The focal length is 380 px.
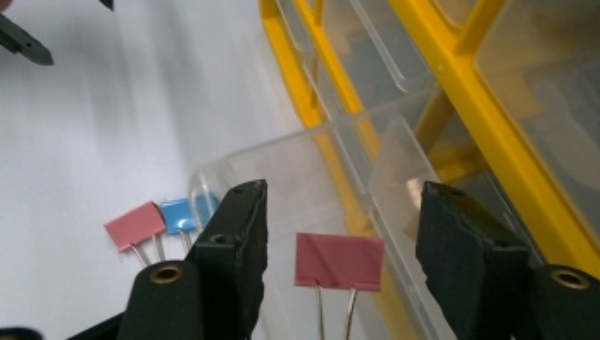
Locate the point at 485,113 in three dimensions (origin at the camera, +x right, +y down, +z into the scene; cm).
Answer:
(5.8, -1.8, 11.6)

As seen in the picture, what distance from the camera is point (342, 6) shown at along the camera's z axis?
0.697 feet

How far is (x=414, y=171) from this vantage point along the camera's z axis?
139mm

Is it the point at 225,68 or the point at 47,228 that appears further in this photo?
the point at 225,68

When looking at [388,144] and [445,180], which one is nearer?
[388,144]

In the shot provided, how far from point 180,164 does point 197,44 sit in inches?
5.80

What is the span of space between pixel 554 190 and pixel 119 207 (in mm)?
322

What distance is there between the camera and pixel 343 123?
0.438 feet

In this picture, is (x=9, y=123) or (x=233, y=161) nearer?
(x=233, y=161)

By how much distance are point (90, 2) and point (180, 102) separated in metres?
0.18

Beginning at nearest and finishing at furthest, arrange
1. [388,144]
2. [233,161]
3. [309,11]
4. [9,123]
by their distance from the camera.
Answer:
1. [233,161]
2. [388,144]
3. [309,11]
4. [9,123]

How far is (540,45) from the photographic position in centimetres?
9.7

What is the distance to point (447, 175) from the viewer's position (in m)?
0.21

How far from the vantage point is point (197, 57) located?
40.5 centimetres

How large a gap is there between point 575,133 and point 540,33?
0.03m

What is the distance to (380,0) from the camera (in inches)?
6.27

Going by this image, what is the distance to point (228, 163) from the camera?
127 mm

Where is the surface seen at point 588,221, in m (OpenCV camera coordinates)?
(0.075, 0.013, 0.095)

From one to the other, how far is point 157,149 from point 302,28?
177 millimetres

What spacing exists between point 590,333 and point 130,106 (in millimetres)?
397

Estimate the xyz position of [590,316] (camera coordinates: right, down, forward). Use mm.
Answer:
(44, 22, 54)

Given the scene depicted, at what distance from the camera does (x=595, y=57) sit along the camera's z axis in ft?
0.28

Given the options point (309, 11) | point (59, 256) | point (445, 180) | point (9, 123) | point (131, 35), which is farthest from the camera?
point (131, 35)
